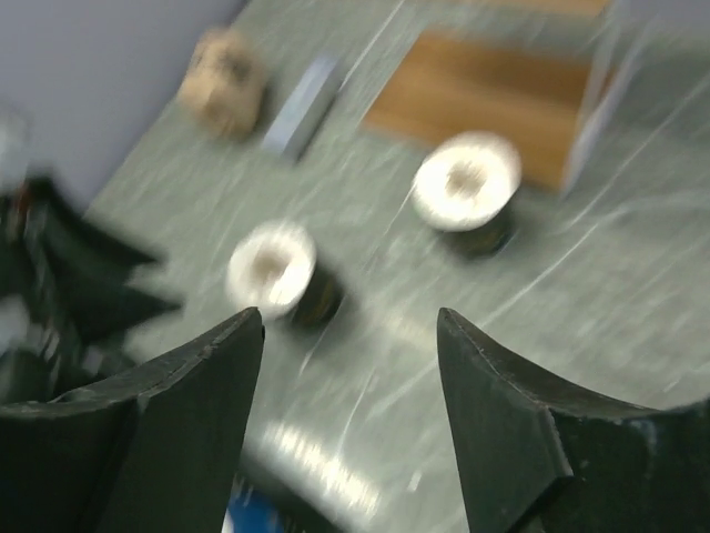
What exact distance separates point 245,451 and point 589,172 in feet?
1.68

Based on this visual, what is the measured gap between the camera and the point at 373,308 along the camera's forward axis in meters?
0.52

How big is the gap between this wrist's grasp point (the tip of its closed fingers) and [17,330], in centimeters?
24.7

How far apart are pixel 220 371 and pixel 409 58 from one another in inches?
24.50

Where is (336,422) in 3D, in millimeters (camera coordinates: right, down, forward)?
(-30, 175, 481)

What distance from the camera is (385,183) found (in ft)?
1.89

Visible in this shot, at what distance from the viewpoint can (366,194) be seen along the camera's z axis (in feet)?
1.90

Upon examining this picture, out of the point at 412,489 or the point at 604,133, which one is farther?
the point at 604,133

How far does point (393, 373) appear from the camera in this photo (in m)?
0.48

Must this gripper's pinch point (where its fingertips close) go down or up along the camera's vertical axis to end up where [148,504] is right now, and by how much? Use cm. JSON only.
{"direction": "down", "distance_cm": 2.3}

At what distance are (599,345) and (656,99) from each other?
309mm

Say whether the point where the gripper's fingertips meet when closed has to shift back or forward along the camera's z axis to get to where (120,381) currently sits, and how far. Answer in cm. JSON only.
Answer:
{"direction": "back", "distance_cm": 6.3}

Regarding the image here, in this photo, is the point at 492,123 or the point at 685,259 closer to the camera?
the point at 685,259

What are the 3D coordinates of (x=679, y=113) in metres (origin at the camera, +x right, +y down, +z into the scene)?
(0.365, -0.173, 0.498)

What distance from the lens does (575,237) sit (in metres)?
0.48

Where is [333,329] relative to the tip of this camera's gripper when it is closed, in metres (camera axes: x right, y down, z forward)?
(-0.031, 0.059, 0.373)

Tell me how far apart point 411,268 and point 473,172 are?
142mm

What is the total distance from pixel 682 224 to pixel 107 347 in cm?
54.9

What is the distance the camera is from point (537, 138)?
20.62 inches

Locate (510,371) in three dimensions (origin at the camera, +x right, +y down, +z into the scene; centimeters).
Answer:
(3.0, 2.2, 8.9)

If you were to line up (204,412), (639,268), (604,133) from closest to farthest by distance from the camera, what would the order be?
(204,412)
(639,268)
(604,133)

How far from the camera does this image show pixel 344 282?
0.54 metres

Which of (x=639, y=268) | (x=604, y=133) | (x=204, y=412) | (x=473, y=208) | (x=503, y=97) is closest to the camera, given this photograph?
(x=204, y=412)

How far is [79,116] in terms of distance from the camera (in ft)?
2.29

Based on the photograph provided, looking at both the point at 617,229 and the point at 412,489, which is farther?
the point at 617,229

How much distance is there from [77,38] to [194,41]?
0.21 metres

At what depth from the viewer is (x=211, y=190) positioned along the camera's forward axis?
0.66 metres
